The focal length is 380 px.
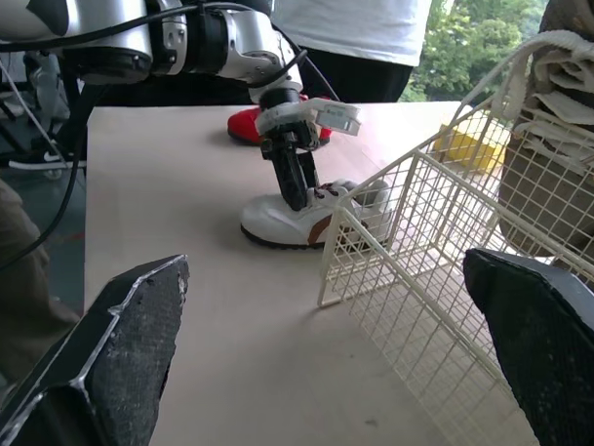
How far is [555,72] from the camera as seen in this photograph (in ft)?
0.792

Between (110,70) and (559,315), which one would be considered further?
(110,70)

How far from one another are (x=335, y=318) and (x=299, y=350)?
0.046 m

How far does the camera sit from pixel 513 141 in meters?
0.287

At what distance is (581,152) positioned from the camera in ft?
0.802

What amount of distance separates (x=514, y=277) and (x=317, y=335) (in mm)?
248

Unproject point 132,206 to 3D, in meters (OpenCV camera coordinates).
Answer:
(-0.183, -0.018, 0.420)

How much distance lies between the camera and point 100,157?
496mm

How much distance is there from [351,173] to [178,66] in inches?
10.75

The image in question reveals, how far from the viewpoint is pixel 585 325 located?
6.2cm

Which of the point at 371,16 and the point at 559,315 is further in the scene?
the point at 371,16

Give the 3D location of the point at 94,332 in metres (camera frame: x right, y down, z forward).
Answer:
(-0.034, 0.018, 0.064)

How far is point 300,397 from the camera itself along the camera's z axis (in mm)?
268

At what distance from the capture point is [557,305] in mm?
68

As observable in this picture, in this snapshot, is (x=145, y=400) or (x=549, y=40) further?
(x=549, y=40)

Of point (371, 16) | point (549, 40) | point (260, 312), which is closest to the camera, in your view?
point (549, 40)

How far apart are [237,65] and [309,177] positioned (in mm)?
131

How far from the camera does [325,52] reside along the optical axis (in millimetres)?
856

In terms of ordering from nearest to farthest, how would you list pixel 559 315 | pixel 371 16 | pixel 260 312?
1. pixel 559 315
2. pixel 260 312
3. pixel 371 16

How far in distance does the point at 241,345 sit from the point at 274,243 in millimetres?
124

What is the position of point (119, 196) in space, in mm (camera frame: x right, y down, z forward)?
(-204, -30, 434)

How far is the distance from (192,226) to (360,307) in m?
0.192

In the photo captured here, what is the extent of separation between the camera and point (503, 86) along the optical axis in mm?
256
